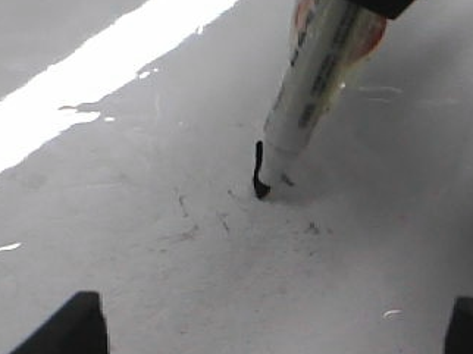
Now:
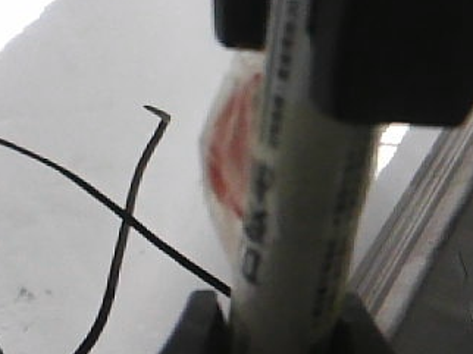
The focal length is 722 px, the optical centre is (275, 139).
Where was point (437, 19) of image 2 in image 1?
moved
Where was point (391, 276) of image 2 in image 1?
out of view
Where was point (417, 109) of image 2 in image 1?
moved
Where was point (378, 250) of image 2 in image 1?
out of view
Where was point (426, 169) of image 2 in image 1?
out of view
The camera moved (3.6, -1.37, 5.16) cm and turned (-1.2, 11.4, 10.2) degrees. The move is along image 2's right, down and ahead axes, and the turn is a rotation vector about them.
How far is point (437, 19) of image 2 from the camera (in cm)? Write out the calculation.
Same point in image 1: it moved, so can't triangulate
Depth by eye ≈ 7.5 cm
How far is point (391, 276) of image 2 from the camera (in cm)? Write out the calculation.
Same point in image 1: out of view, so can't triangulate
Depth by eye ≈ 22.7 cm
